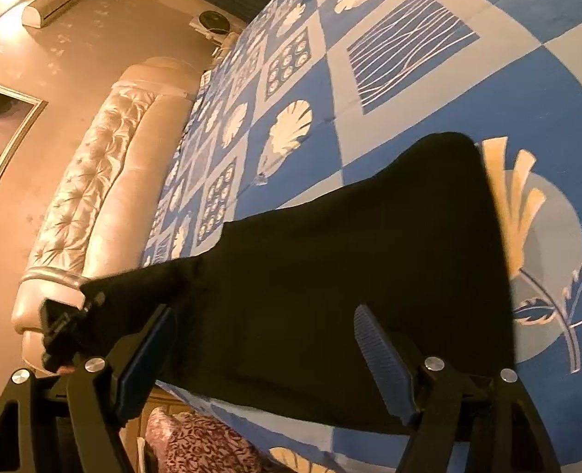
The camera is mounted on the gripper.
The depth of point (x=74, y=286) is 95 centimeters.
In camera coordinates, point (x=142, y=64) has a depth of 151 centimeters.
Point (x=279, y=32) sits 65 centimeters from the camera.
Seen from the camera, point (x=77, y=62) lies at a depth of 142 centimeters.
